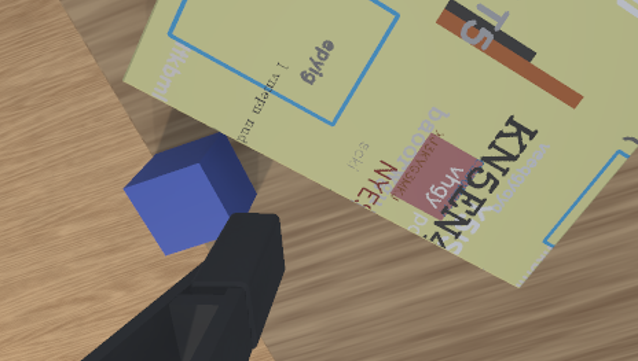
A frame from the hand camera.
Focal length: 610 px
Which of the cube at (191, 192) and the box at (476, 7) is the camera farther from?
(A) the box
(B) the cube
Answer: B
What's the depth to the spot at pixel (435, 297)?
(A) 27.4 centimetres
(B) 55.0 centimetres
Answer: A
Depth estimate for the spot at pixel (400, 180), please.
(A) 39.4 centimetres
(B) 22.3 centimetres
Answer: B
